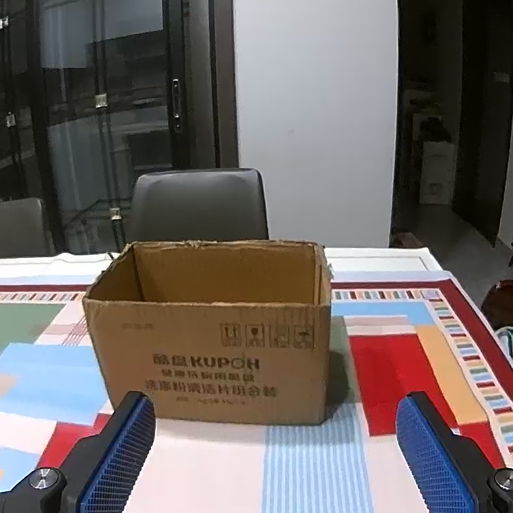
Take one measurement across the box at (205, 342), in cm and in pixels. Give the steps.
True span ≈ 19.9 cm
Opposite edges: (204, 420), (208, 242)
Span in pixels = √((208 - 204)² + (420 - 242)²) = 178 px
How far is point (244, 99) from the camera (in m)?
1.34
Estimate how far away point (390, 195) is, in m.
1.50
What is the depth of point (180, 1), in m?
1.24
